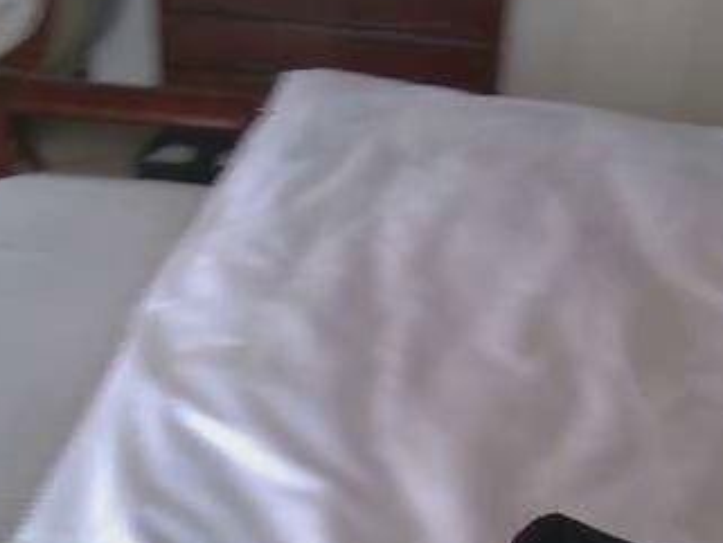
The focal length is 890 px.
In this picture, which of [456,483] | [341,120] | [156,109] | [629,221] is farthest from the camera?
[156,109]

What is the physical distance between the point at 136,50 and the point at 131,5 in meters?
0.139

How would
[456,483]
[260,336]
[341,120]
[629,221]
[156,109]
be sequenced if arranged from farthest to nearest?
[156,109] > [341,120] > [629,221] > [260,336] > [456,483]

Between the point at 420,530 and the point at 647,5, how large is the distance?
3.124 meters

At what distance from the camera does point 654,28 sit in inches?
129.74

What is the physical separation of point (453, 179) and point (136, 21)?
223.7cm

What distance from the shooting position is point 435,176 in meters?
1.149

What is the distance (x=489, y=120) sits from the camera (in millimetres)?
1397

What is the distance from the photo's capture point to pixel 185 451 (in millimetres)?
600

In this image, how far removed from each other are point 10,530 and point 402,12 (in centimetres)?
239.7

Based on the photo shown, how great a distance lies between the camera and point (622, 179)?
1199 millimetres

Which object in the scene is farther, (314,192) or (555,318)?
(314,192)

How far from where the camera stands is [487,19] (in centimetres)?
289.8

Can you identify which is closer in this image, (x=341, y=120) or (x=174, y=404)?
(x=174, y=404)

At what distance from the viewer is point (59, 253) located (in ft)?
4.210

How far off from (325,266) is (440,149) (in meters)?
0.417

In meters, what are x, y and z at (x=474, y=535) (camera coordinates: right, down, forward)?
(0.069, 0.163, 0.533)

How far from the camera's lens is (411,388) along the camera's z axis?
67.6cm

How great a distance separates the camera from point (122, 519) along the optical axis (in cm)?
53.4

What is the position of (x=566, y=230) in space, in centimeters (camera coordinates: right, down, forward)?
(23.1, -4.6, 99.3)

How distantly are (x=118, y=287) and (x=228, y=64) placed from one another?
1.891 m

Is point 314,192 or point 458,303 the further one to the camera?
point 314,192

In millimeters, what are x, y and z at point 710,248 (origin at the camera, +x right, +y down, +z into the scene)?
(401, -28, 991)
